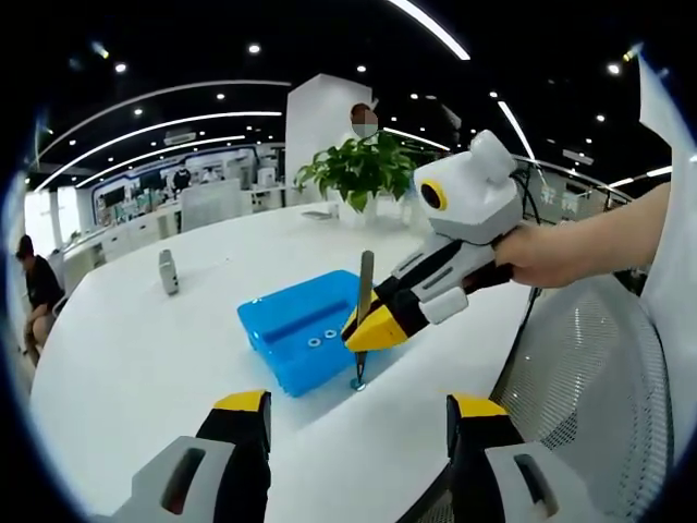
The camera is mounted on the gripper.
Prompt: I'd like to know which is nearer the camera: point (235, 194) or point (204, 361).
Response: Point (204, 361)

Prompt: Is it point (411, 390) or point (451, 201) that's closer to the camera?
Response: Point (451, 201)

Prompt: what's the real distance point (204, 361) to point (235, 194)
Write numbers in words.
Response: One hundred fifty-four centimetres

Prompt: At what distance from the camera does point (378, 325) appear? Write numbers in words.
Response: Seventeen centimetres

Prompt: Along the viewing direction, how far away is point (367, 392)? Write numbers in words.
Response: Twenty-two centimetres

Prompt: What distance separates point (451, 201) from point (411, 390)? Write numbers in words.
Response: Eighteen centimetres

